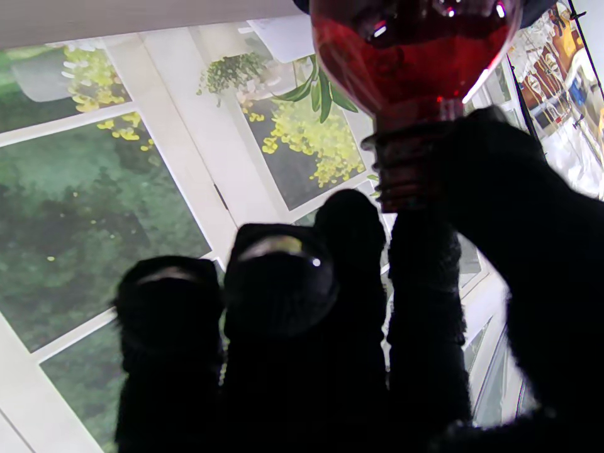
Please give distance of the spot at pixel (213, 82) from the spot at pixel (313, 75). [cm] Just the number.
19.0
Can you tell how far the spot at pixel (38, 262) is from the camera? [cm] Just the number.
36.2
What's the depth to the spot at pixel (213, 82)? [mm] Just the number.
481
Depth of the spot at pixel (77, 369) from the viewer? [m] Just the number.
0.375
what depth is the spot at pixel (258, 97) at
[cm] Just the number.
52.3
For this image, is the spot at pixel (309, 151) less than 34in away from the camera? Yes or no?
Yes
